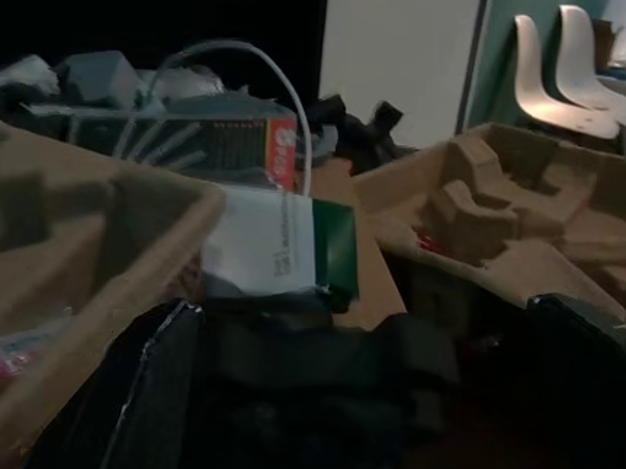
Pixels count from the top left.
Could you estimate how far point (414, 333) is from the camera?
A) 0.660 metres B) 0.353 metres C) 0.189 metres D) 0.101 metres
C) 0.189 metres
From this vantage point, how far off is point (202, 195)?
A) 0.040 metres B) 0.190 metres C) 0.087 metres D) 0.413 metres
B) 0.190 metres
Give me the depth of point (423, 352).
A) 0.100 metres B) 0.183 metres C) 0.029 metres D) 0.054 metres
B) 0.183 metres
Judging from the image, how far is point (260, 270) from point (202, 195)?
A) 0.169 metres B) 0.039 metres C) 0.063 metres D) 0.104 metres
B) 0.039 metres
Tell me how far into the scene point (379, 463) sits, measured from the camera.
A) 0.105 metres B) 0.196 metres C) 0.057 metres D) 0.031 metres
B) 0.196 metres
